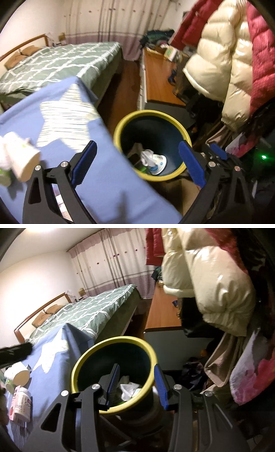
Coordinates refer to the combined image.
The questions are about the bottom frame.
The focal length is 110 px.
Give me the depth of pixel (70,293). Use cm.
259.0 centimeters.

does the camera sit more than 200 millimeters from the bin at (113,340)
Yes.

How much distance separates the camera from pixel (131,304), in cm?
162.1 centimeters.

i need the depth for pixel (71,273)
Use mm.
2449 millimeters.

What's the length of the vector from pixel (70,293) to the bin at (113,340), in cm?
334.0 centimeters.

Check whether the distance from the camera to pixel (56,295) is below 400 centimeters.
Yes.

